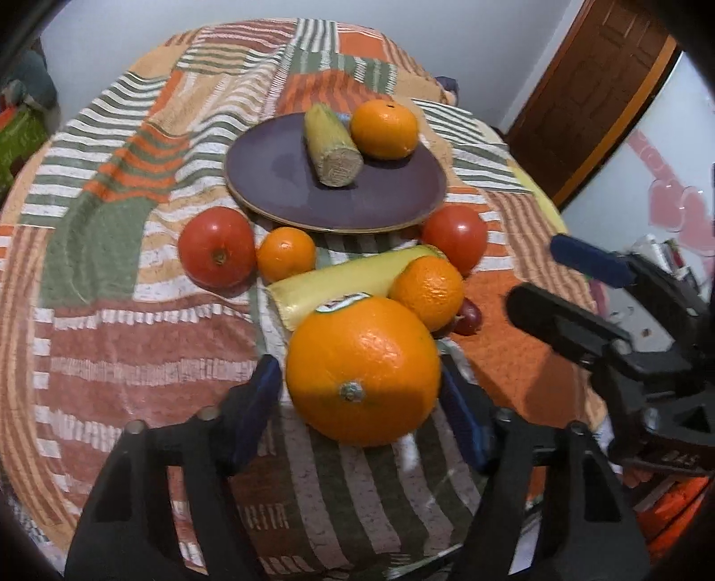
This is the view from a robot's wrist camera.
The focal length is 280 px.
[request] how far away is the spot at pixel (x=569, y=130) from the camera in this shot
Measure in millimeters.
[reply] 1213mm
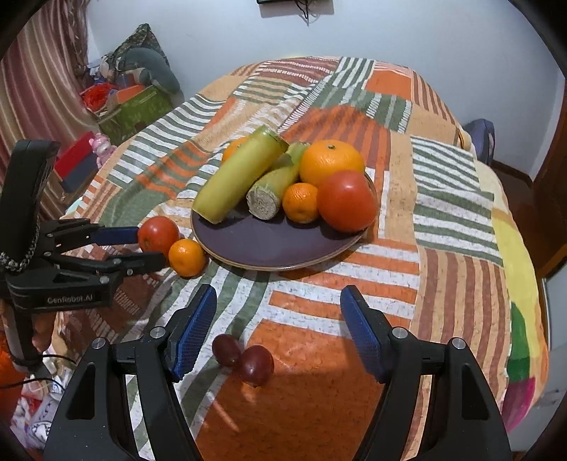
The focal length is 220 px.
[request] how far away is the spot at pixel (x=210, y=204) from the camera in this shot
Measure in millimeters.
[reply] 197mm
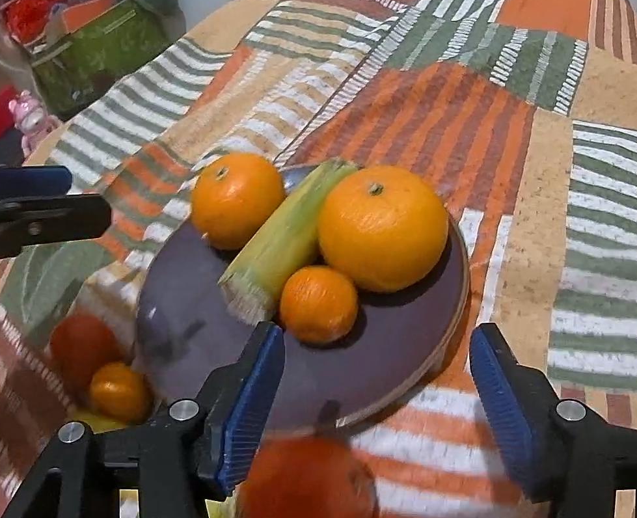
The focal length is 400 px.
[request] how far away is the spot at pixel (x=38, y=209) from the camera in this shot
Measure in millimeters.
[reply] 127mm
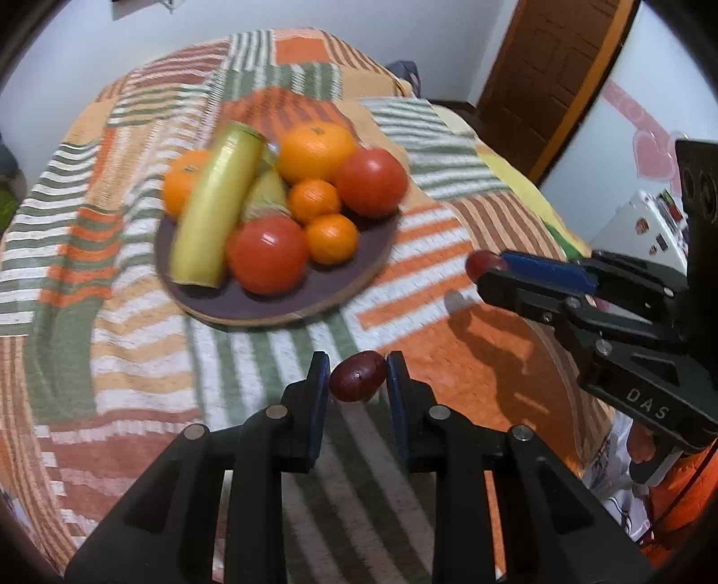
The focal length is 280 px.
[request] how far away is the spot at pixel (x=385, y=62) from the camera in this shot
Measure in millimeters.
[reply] 1186mm
